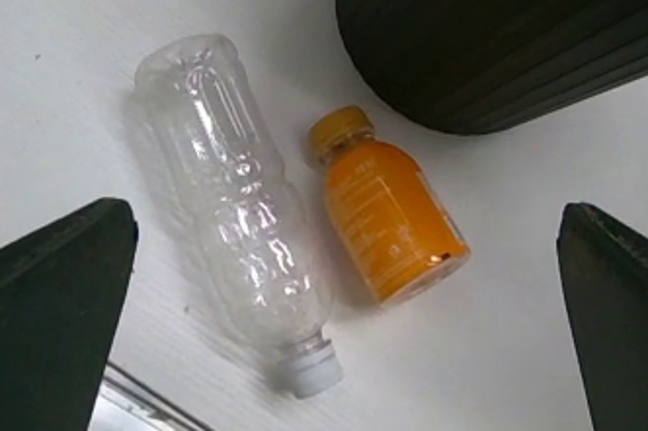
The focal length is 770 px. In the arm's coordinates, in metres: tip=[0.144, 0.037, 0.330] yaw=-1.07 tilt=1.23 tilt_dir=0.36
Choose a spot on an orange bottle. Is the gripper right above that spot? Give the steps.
Orange bottle: at (405, 242)
Going straight down, the gripper lands at: (154, 325)
Offset right in the image ~ 0.125 m
Offset up in the image ~ 0.045 m
Image right, in the arm's axes = (cos(yaw), sin(yaw)) = (cos(-1.07), sin(-1.07)) = (0.480, -0.877)
Image up, in the arm's axes = (-sin(yaw), cos(yaw)) = (0.877, 0.480)
Move = offset right * image right + offset up * image up = 0.125 * (0.480, -0.877) + 0.045 * (0.877, 0.480) = (0.099, -0.088) m
Goal = tip + move = (0.144, 0.037) + (0.099, -0.088) = (0.243, -0.051) m
Length of the move = sqrt(0.099**2 + (-0.088)**2) = 0.132 m
Lined up (within 0.02 m)? 0.132 >= 0.02, so no
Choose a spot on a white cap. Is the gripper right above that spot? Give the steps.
White cap: at (309, 373)
Going straight down, the gripper lands at: (154, 325)
Offset right in the image ~ 0.080 m
Offset up in the image ~ -0.026 m
Image right, in the arm's axes = (cos(yaw), sin(yaw)) = (cos(-1.07), sin(-1.07)) = (0.480, -0.877)
Image up, in the arm's axes = (-sin(yaw), cos(yaw)) = (0.877, 0.480)
Move = offset right * image right + offset up * image up = 0.080 * (0.480, -0.877) + (-0.026) * (0.877, 0.480) = (0.016, -0.083) m
Goal = tip + move = (0.144, 0.037) + (0.016, -0.083) = (0.160, -0.046) m
Length of the move = sqrt(0.016**2 + (-0.083)**2) = 0.085 m
Lined up (within 0.02 m)? 0.085 >= 0.02, so no
